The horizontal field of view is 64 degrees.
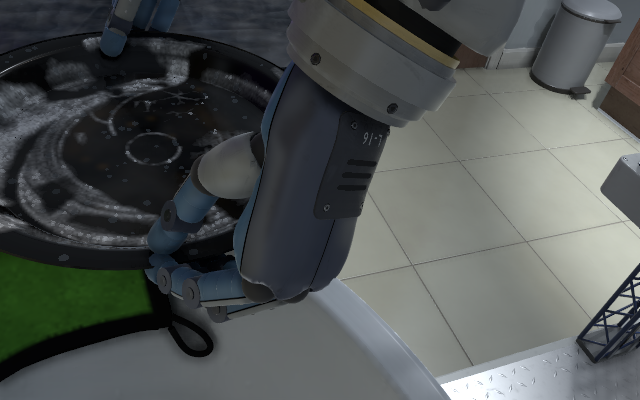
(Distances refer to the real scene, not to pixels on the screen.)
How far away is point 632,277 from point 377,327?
0.853 meters

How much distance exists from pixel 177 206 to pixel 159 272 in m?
0.032

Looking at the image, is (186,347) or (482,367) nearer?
(186,347)

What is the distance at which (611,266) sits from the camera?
5.069ft

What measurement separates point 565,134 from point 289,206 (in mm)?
2166

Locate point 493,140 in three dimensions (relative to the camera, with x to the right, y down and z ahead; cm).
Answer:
(67.0, -23.0, 197.5)

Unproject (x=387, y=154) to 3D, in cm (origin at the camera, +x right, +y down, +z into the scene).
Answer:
(24.0, -16.2, 181.8)

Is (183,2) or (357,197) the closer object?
(357,197)

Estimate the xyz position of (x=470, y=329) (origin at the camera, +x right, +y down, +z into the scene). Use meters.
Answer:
(0.385, 0.331, 1.307)

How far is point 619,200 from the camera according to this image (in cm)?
53.9

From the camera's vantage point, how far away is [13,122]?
0.320 metres

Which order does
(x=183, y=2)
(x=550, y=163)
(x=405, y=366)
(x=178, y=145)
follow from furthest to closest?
(x=550, y=163) → (x=183, y=2) → (x=178, y=145) → (x=405, y=366)

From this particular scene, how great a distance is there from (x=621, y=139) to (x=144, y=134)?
7.372ft

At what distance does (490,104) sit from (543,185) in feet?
1.712

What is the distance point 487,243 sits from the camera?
1.548m

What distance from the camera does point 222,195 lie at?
0.201 meters

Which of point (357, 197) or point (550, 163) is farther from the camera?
point (550, 163)

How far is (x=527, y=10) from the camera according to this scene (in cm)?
227.3

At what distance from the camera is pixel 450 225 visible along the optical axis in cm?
158.6

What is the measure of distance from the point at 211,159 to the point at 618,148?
2240 millimetres

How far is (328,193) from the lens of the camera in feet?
0.600

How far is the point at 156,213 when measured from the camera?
0.284m

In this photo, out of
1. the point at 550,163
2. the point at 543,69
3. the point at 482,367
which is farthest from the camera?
the point at 543,69
